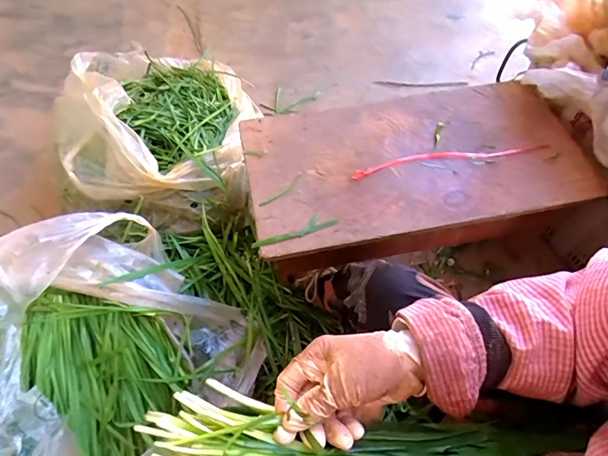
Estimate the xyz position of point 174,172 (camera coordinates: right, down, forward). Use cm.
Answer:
(-23.6, -10.1, 71.2)

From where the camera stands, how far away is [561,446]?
33.6 centimetres

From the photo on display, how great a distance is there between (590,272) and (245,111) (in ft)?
2.427

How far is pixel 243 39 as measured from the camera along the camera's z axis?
1.286 m

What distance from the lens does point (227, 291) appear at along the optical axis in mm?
753

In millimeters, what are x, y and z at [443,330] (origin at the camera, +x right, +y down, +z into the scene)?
(105, 77, 292)

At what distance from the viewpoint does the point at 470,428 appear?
338 mm

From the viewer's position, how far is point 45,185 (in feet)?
3.184

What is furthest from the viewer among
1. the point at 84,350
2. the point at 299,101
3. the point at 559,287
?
the point at 299,101

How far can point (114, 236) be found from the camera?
76.1cm

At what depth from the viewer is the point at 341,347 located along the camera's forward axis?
302 millimetres

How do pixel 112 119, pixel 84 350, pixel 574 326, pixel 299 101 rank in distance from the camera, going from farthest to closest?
pixel 299 101 > pixel 112 119 > pixel 84 350 > pixel 574 326

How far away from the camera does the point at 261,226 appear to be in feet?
1.998

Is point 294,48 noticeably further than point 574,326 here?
Yes

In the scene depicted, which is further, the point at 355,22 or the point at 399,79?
the point at 355,22

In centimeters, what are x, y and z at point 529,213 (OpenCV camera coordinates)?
(36.6, -2.4, 63.2)

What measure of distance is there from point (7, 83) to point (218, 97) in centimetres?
72.7

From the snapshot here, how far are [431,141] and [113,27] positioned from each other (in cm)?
109.4

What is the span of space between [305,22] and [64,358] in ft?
4.127

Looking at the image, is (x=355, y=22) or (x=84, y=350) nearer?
(x=84, y=350)

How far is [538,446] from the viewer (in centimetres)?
33.3

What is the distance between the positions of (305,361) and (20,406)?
0.424 metres

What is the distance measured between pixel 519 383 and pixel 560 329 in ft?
0.172
